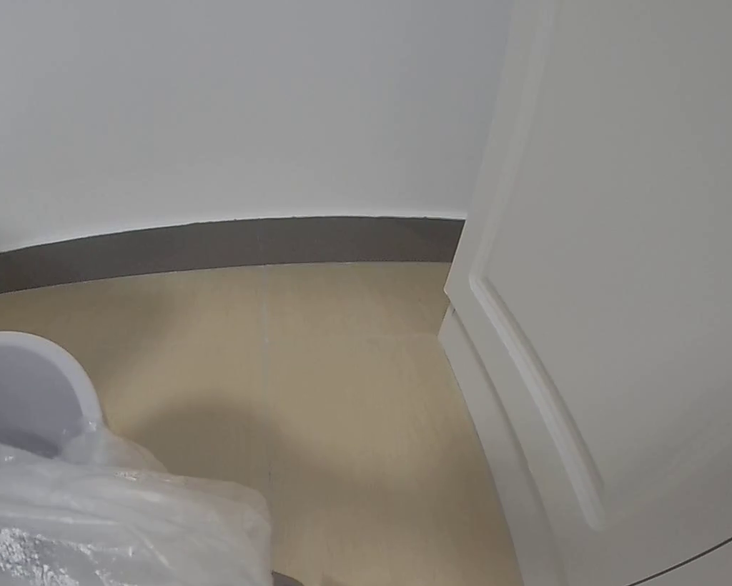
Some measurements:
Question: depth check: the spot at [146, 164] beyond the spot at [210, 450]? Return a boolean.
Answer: true

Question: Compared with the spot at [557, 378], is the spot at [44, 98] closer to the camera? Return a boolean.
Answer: false

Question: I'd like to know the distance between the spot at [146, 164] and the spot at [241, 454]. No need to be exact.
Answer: 0.47 metres

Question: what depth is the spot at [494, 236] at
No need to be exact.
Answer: 0.42 metres

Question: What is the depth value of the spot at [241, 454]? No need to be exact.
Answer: 0.37 metres

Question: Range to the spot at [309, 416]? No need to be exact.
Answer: 0.43 metres

